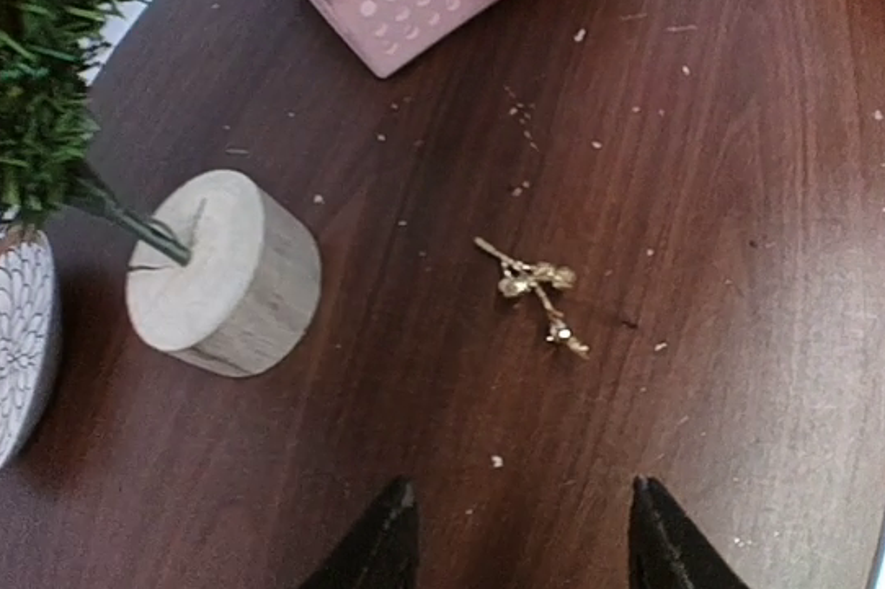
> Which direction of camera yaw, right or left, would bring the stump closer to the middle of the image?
left
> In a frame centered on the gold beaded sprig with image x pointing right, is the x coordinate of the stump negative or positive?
negative
